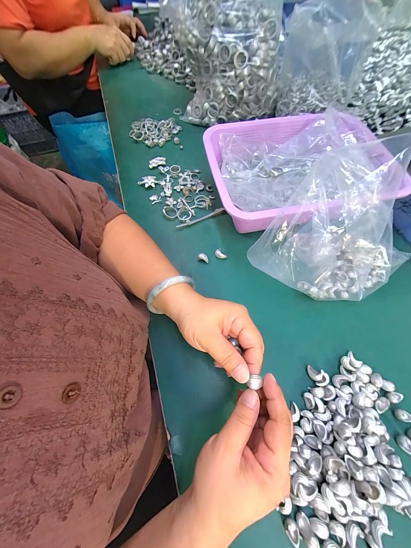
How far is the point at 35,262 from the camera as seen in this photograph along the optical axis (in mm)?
164

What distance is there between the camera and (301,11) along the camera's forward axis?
1.082ft

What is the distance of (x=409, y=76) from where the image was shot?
573 mm

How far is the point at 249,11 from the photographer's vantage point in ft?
1.20

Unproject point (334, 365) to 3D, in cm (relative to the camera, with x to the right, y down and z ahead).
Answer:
(17.3, 12.3, 27.8)

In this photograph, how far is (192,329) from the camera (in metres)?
0.22

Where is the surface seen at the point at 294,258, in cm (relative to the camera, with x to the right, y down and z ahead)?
(13.3, -2.3, 30.8)

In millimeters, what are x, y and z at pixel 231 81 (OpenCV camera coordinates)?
(52, -379, 405)

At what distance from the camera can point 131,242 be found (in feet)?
0.93

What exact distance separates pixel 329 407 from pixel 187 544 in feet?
0.64

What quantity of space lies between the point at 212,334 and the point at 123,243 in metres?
0.17

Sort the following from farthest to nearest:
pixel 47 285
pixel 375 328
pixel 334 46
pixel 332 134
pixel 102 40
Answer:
pixel 102 40 → pixel 334 46 → pixel 332 134 → pixel 375 328 → pixel 47 285

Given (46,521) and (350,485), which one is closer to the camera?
(46,521)

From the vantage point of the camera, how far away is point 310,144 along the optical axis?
385 millimetres

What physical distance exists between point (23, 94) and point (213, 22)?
0.67m

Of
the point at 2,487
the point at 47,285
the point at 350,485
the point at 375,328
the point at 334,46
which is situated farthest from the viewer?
the point at 334,46

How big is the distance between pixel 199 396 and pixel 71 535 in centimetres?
15.5

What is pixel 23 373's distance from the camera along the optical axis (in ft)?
0.46

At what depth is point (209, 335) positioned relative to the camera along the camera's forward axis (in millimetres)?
208

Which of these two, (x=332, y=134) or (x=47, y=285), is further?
(x=332, y=134)

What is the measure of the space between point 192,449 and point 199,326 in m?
0.15

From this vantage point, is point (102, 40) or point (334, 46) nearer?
point (334, 46)

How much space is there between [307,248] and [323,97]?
366 mm
